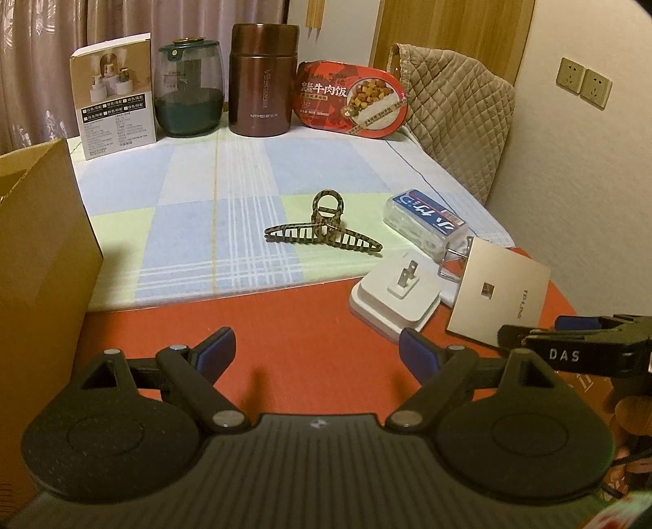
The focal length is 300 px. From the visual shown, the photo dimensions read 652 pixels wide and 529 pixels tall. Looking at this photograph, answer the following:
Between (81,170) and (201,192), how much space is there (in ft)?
0.79

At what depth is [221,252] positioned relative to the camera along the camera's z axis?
27.3 centimetres

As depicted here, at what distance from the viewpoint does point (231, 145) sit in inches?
17.28

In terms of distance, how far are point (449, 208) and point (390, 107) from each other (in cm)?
23.1

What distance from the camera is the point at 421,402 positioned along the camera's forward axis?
0.07m

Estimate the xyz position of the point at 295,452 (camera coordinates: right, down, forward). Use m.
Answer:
(-0.004, 0.038, 0.050)

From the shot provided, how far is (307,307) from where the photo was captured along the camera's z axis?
242 mm

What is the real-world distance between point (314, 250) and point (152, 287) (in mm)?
154

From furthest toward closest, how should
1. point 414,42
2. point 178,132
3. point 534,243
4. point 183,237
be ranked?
point 534,243 > point 414,42 > point 178,132 > point 183,237

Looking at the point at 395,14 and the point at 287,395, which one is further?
the point at 395,14

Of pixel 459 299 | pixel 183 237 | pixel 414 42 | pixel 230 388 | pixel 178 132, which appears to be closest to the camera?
pixel 230 388

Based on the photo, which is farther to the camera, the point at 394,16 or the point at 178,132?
the point at 394,16

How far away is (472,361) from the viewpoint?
85mm

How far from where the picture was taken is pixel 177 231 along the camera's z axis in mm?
286

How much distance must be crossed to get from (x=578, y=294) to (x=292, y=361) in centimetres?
84.4

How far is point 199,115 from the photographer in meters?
0.43

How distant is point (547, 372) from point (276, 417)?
7.9 cm

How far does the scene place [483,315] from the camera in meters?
0.22

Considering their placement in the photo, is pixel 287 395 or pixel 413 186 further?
pixel 413 186

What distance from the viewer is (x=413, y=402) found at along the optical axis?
0.217 feet

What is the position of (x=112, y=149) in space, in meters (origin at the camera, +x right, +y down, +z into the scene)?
(-0.337, -0.178, 0.393)

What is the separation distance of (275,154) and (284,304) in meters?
0.27

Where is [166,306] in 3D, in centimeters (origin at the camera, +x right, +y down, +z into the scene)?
(-12.3, 3.9, 22.3)
